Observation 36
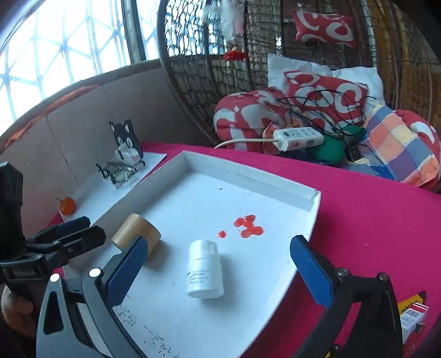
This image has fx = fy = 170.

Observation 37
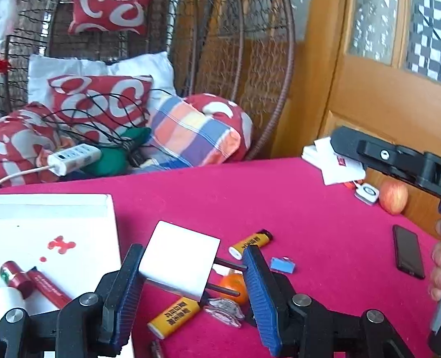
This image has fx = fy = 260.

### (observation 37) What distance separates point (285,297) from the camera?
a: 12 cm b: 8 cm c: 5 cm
b: 8 cm

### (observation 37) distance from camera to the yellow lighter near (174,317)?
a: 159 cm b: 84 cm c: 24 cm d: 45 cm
c: 24 cm

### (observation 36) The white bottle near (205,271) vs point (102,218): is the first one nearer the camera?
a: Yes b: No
a: Yes

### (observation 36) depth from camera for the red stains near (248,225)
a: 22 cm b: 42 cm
a: 22 cm

